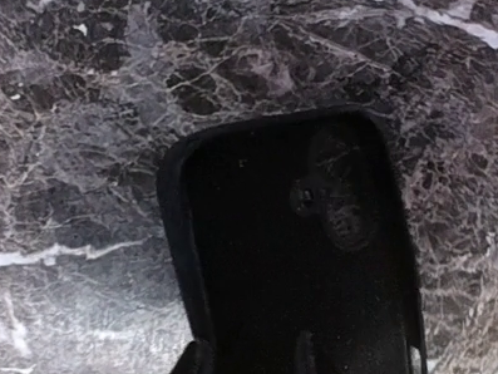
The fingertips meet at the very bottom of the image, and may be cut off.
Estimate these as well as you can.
Please tell me the depth of the black case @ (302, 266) as seen from the camera.
Roughly 140 mm
Measure the sideways offset of the black case from the jaws.
Right by 16 mm
